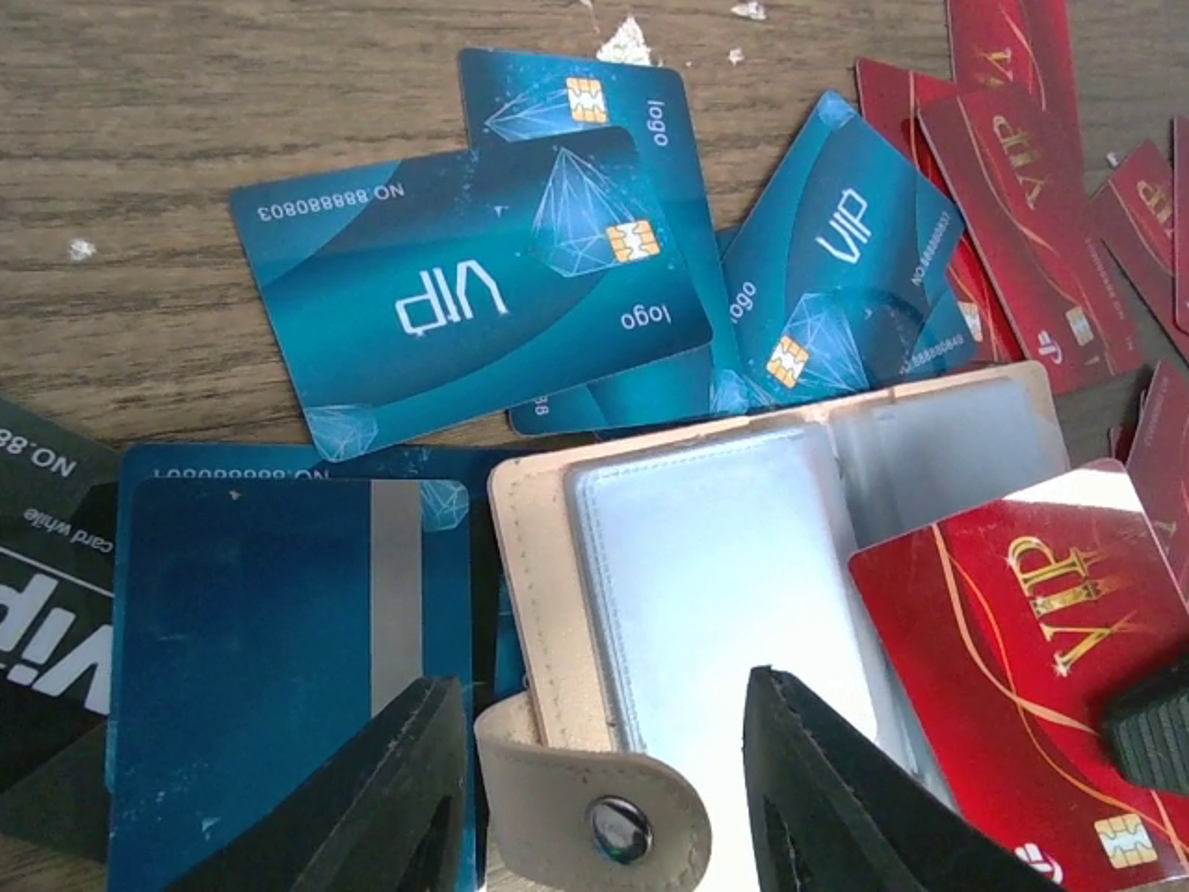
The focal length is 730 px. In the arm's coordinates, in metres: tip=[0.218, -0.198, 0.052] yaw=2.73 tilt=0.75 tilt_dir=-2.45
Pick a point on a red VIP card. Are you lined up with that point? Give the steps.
Red VIP card: pixel (1022, 608)
Spot straight below the gripper: (524, 690)
Error right in the image ≈ 0.095 m
Error up in the image ≈ 0.013 m
Image right, in the arm's axes = (cos(yaw), sin(yaw)) = (cos(2.73), sin(2.73)) = (-0.916, 0.400)
Image up, in the arm's axes = (-sin(yaw), cos(yaw)) = (-0.400, -0.916)
Move = error right × image right + error up × image up = 0.095 × (-0.916, 0.400) + 0.013 × (-0.400, -0.916) = (-0.092, 0.026) m
New position = tip + move = (0.218, -0.198) + (-0.092, 0.026) = (0.126, -0.172) m
Distance to move = √((-0.092)² + 0.026²) = 0.096 m
Lined up (within 0.02 m)? 0.096 ≥ 0.02, so no
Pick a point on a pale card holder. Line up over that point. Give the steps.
Pale card holder: pixel (675, 558)
Spot straight below the gripper: (524, 690)
Error right in the image ≈ 0.029 m
Error up in the image ≈ 0.024 m
Image right, in the arm's axes = (cos(yaw), sin(yaw)) = (cos(2.73), sin(2.73)) = (-0.916, 0.400)
Image up, in the arm's axes = (-sin(yaw), cos(yaw)) = (-0.400, -0.916)
Move = error right × image right + error up × image up = 0.029 × (-0.916, 0.400) + 0.024 × (-0.400, -0.916) = (-0.036, -0.010) m
New position = tip + move = (0.218, -0.198) + (-0.036, -0.010) = (0.182, -0.208) m
Distance to move = √((-0.036)² + (-0.010)²) = 0.037 m
Lined up before moving (within 0.02 m)? 0.037 ≥ 0.02, so no
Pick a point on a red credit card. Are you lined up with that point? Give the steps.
Red credit card: pixel (1000, 149)
Spot straight below the gripper: (524, 690)
Error right in the image ≈ 0.143 m
Error up in the image ≈ 0.145 m
Image right, in the arm's axes = (cos(yaw), sin(yaw)) = (cos(2.73), sin(2.73)) = (-0.916, 0.400)
Image up, in the arm's axes = (-sin(yaw), cos(yaw)) = (-0.400, -0.916)
Move = error right × image right + error up × image up = 0.143 × (-0.916, 0.400) + 0.145 × (-0.400, -0.916) = (-0.189, -0.076) m
New position = tip + move = (0.218, -0.198) + (-0.189, -0.076) = (0.029, -0.274) m
Distance to move = √((-0.189)² + (-0.076)²) = 0.204 m
Lined up (within 0.02 m)? 0.204 ≥ 0.02, so no
